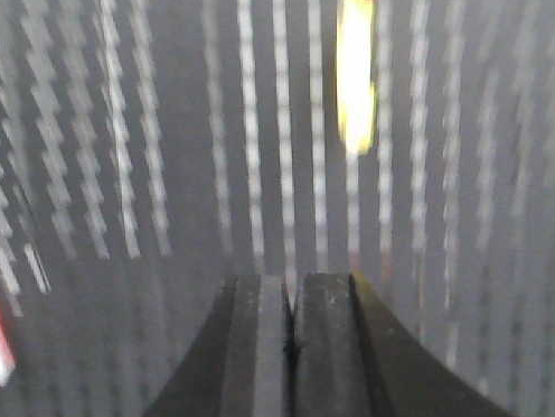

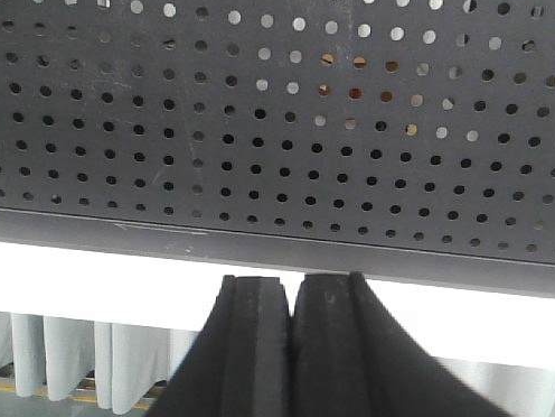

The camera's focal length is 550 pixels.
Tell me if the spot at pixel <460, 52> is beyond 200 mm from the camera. yes
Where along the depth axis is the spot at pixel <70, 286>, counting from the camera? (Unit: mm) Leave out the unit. 322
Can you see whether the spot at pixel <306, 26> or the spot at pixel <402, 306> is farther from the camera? spot at pixel <402, 306>
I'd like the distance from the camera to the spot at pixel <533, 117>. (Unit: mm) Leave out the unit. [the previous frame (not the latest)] 261
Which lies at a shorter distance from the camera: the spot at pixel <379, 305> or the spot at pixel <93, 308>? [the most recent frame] spot at pixel <379, 305>
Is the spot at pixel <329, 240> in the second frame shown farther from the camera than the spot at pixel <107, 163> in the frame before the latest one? yes
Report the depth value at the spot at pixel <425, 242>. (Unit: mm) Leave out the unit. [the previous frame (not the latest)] 281
